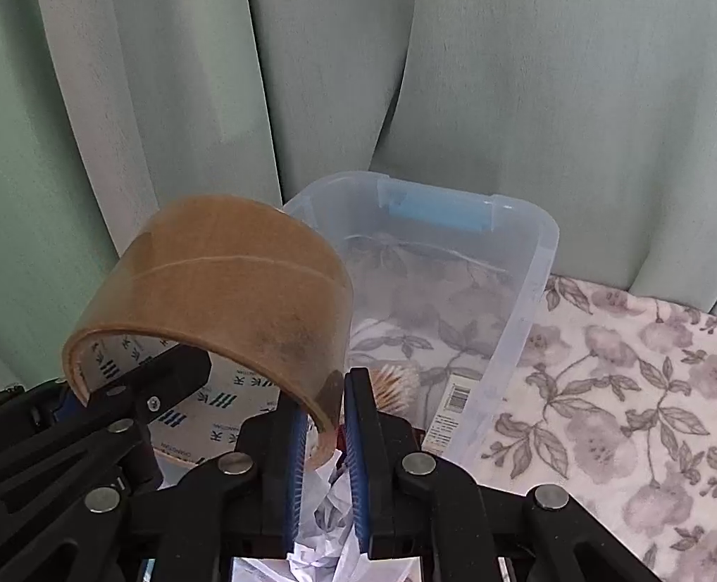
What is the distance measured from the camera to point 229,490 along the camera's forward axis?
71mm

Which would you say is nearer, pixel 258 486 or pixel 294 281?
pixel 258 486

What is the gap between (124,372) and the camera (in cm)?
12.4

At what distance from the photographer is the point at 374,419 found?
9.6cm

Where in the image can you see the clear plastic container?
(524, 305)

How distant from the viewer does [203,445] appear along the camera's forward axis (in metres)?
0.145

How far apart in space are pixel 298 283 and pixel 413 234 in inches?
10.56

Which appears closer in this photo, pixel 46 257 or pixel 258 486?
pixel 258 486

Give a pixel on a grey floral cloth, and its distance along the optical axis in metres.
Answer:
(665, 438), 0.301 metres

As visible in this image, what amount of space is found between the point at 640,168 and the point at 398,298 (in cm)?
27.2

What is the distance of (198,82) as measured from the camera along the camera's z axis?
0.942 ft

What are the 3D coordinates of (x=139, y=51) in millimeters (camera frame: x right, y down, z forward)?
(-156, -173, 248)

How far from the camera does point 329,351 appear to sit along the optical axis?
0.115 meters

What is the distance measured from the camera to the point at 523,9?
0.816ft

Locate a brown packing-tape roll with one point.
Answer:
(228,305)

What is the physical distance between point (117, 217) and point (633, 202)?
17.37 inches

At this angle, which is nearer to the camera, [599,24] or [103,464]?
[103,464]

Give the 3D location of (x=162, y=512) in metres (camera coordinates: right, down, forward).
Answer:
(-0.034, 0.041, 0.065)

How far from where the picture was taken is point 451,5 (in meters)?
0.266

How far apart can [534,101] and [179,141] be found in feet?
0.944
